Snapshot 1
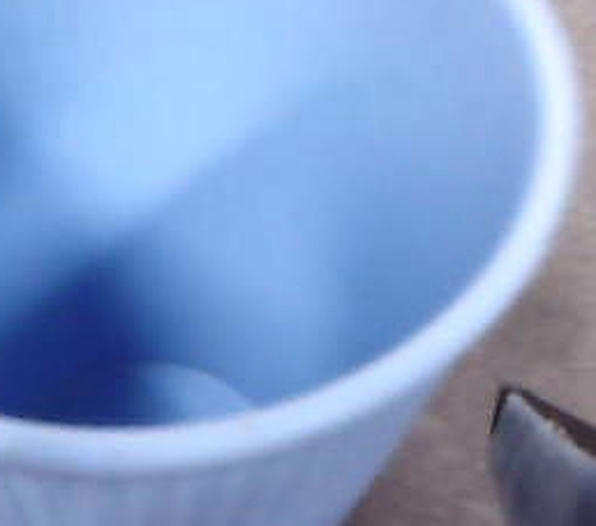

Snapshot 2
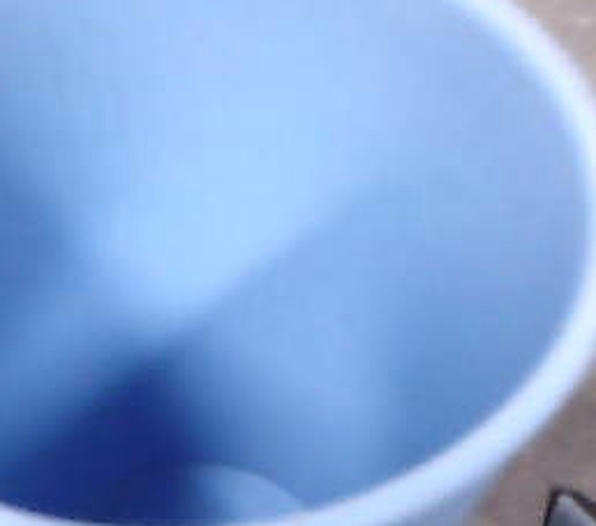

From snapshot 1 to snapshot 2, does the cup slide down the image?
yes
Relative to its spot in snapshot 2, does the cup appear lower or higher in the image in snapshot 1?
higher
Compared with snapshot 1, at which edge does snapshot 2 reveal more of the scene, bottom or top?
top
